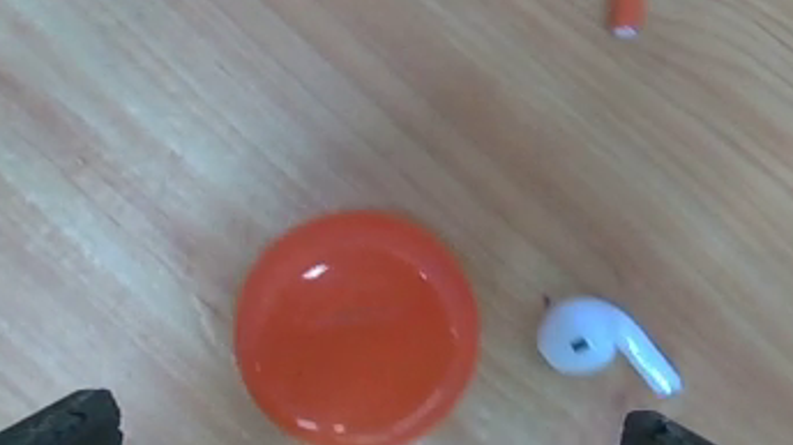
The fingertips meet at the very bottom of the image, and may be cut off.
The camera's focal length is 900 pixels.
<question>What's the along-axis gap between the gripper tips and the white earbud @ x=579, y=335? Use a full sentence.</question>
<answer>Ignoring sideways offset, the white earbud @ x=579, y=335 is ahead of the fingertips along the gripper's axis by 35 millimetres.</answer>
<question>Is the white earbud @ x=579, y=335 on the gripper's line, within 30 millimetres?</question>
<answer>No</answer>
